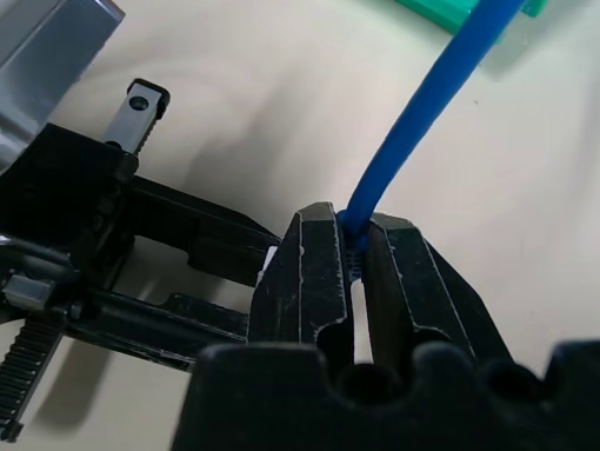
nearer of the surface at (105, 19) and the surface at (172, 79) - The surface at (105, 19).
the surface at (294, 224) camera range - 0.10m.
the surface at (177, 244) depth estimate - 0.16m.
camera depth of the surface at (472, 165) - 0.19m.
